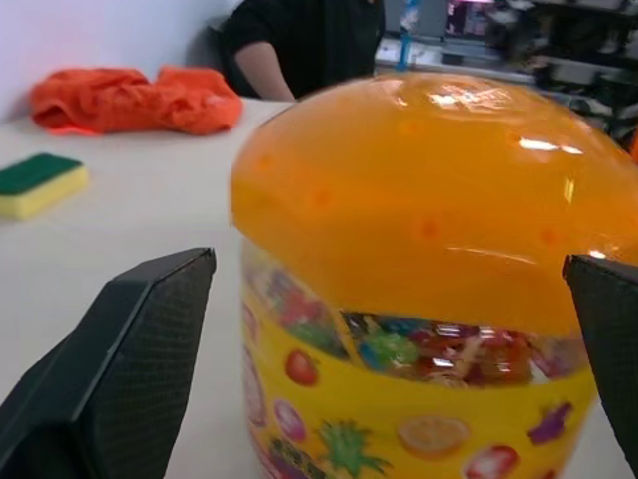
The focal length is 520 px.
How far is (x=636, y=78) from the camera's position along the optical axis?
240mm

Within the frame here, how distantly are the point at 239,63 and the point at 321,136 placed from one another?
110.1cm

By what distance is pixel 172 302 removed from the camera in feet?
0.270

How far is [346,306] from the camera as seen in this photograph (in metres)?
0.118

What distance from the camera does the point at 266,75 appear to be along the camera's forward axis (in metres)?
1.154

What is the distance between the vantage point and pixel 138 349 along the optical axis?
6.9 centimetres

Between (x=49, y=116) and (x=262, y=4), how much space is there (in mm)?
585

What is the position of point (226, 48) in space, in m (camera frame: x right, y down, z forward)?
(-0.204, -0.423, 1.168)

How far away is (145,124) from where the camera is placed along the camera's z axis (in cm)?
72.6

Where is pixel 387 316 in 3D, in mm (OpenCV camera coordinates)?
(15, 17, 118)

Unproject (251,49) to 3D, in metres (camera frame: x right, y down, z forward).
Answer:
(-0.145, -0.409, 1.133)

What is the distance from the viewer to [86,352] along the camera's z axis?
0.065 metres

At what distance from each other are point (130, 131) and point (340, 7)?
2.161 ft

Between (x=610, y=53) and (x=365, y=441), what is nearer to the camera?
(x=365, y=441)

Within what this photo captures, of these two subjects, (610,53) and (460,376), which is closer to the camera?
(460,376)

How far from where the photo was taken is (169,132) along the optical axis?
0.733 meters

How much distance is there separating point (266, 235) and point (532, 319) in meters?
0.065

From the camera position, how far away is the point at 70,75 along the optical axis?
2.565ft

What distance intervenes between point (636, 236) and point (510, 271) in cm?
3.6

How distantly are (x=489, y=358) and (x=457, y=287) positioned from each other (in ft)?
0.078
